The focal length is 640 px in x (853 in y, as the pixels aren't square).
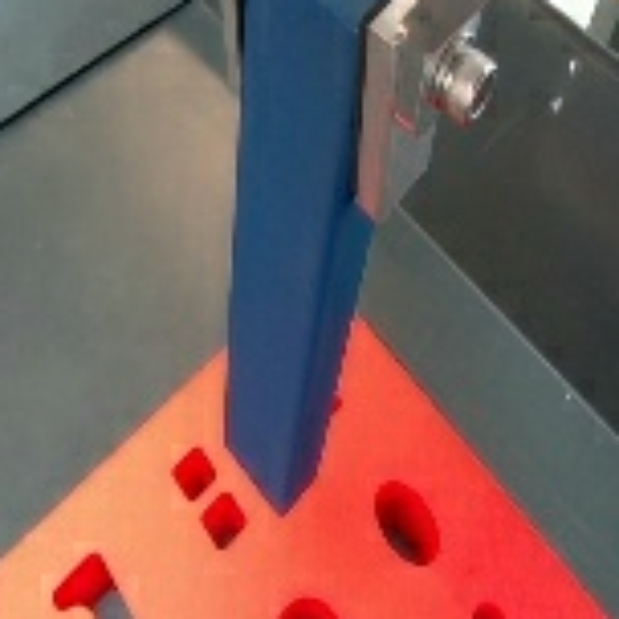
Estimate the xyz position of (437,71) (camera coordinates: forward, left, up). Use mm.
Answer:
(109, -22, 31)

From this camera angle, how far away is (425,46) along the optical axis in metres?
0.107

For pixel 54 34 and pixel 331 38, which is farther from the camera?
pixel 54 34

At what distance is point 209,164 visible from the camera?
0.485m

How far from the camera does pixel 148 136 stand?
49.3 cm

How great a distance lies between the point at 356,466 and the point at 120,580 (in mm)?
125

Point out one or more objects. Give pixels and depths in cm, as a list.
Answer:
- bar (291, 262): 15.7 cm

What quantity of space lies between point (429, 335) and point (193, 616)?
211 millimetres

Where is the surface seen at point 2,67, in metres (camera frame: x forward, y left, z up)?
(0.485, 0.244, 0.144)

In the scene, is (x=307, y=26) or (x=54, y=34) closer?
(x=307, y=26)

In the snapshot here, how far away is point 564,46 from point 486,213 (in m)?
0.099

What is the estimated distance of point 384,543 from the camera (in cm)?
32.5

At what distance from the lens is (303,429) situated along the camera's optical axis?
0.196 m

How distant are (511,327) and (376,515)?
0.505 ft

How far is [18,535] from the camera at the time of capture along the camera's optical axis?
36.2 cm

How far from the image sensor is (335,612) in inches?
12.22

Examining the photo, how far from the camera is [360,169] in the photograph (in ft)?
0.436

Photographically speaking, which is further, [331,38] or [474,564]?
[474,564]
